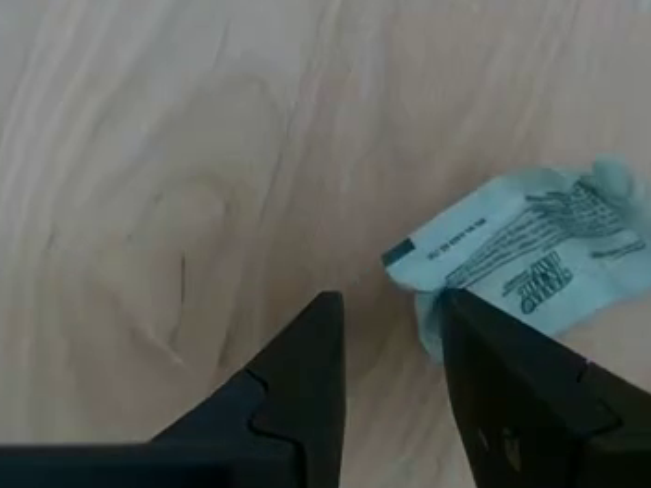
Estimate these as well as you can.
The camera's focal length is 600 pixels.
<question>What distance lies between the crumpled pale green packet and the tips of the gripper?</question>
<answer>Roughly 32 mm.</answer>
